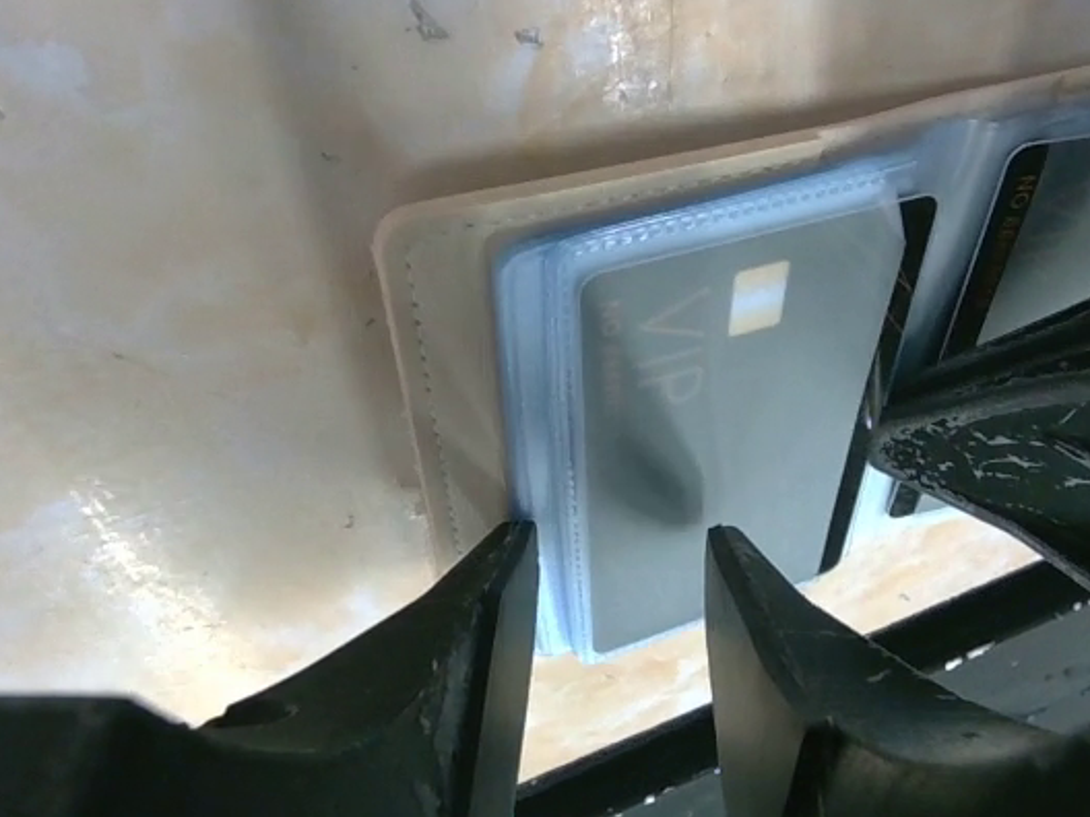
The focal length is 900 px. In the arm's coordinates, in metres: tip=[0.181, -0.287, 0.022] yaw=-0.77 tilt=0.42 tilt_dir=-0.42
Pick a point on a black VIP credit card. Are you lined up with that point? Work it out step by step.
Black VIP credit card: pixel (729, 329)
Spot straight below the gripper: (599, 523)
Error right in the image: about 0.021 m
Error up in the image: about 0.036 m
Image right, in the arm's axes = (cos(yaw), sin(yaw)) = (cos(-0.77), sin(-0.77)) = (0.718, -0.696)
Image up, in the arm's axes = (-sin(yaw), cos(yaw)) = (0.696, 0.718)
Move = error right * image right + error up * image up = 0.021 * (0.718, -0.696) + 0.036 * (0.696, 0.718) = (0.040, 0.011) m
Goal = tip + move = (0.181, -0.287) + (0.040, 0.011) = (0.221, -0.276) m
Length of the move = sqrt(0.040^2 + 0.011^2) = 0.041 m
Lined up (within 0.02 m)? 0.041 >= 0.02, so no
